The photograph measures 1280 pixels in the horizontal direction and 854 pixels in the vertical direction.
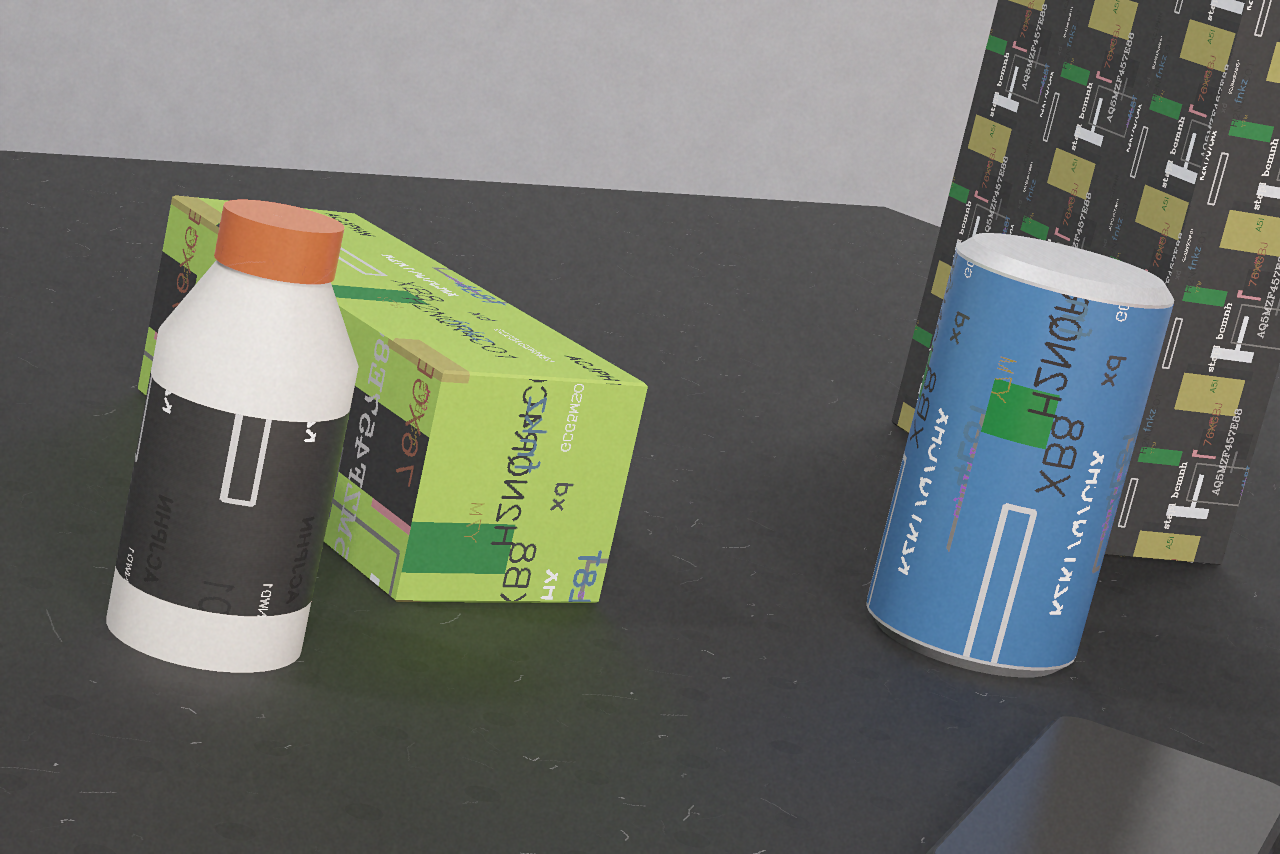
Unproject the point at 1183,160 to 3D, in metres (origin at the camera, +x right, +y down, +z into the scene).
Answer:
(0.190, -0.093, 0.927)

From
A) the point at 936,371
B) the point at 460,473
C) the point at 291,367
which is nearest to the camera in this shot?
the point at 291,367

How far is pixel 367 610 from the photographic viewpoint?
2.375ft

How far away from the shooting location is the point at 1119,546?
95.6cm

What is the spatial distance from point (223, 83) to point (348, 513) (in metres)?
3.14

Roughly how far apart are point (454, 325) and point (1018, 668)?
0.641 feet

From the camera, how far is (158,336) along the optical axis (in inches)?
25.69

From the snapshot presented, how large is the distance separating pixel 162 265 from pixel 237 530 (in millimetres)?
245

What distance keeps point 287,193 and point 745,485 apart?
41.6 centimetres

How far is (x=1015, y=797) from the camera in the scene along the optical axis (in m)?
0.67

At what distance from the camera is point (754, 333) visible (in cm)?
119.9

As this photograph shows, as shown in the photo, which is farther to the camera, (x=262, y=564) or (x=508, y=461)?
(x=508, y=461)

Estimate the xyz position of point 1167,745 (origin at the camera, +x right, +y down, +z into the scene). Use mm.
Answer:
(152, 92, 764)

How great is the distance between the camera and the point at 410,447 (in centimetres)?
73.2

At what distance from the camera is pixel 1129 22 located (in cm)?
96.3

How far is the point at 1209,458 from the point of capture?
0.96 m

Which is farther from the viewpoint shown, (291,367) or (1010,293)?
(1010,293)
